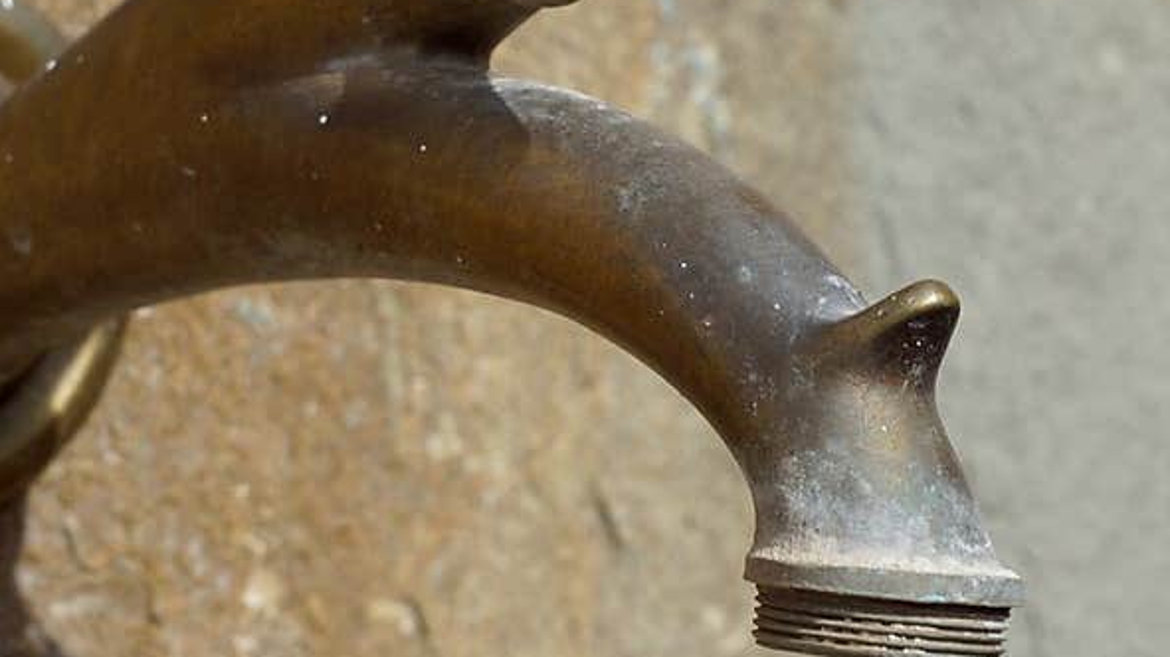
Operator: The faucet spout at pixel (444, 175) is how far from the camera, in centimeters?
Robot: ~43.7 cm.
